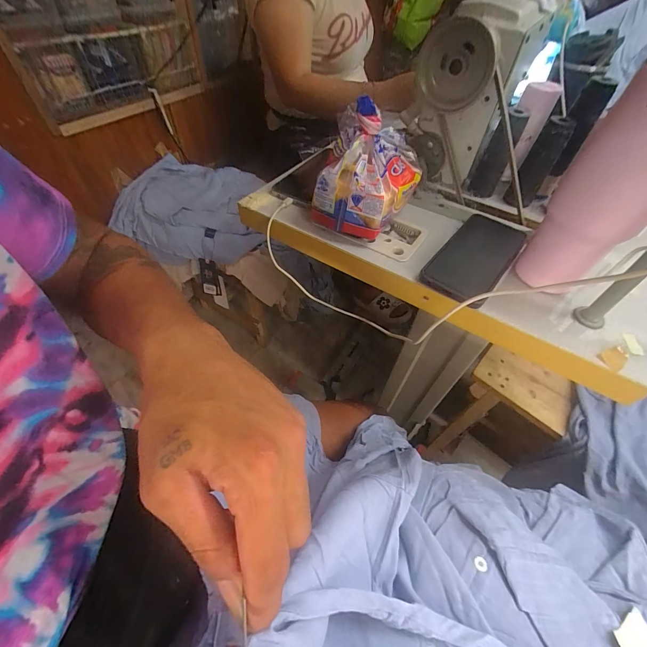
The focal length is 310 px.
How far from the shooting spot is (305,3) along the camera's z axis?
602 millimetres

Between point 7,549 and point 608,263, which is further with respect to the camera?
point 608,263

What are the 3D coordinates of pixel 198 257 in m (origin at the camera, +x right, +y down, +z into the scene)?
(-0.319, -0.168, 0.804)

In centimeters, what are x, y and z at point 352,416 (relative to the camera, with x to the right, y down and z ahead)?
(4.6, 14.9, 50.4)

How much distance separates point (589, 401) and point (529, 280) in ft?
1.151

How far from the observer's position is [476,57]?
36.7cm

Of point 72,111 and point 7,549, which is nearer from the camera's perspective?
point 7,549

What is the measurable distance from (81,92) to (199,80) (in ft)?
0.928

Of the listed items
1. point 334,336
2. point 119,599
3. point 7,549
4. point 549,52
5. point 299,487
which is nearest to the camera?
point 299,487

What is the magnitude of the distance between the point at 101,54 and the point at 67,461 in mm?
860

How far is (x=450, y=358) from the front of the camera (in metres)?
0.580

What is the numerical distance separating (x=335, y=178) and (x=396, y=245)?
0.118 metres

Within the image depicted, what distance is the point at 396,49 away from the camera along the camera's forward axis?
117.6 centimetres

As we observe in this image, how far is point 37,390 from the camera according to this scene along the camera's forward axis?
23.6 centimetres

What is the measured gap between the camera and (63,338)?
10.01 inches

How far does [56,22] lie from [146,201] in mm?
344

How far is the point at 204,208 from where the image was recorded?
82.9 centimetres

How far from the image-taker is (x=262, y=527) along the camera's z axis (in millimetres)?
139

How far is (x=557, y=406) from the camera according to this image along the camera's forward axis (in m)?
0.593

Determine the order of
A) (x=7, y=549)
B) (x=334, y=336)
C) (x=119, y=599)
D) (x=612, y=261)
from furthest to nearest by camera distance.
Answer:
(x=334, y=336) → (x=612, y=261) → (x=119, y=599) → (x=7, y=549)

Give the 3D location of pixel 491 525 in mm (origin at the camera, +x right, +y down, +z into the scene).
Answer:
(150, 181, 282)

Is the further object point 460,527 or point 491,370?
point 491,370

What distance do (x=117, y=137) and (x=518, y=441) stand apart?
1.305 meters
